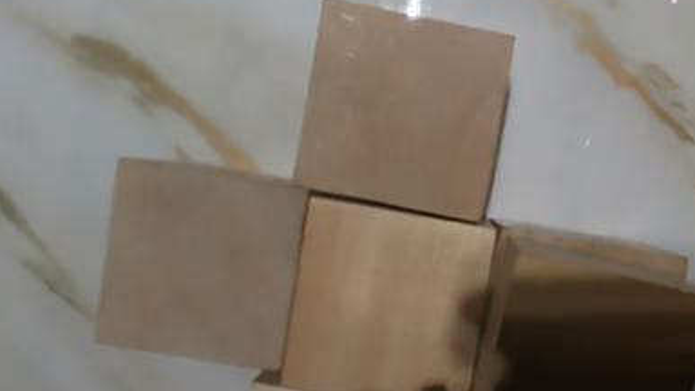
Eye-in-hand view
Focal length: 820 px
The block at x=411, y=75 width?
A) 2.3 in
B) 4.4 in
A
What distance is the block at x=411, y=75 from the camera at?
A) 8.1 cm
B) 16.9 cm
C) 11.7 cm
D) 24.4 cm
D
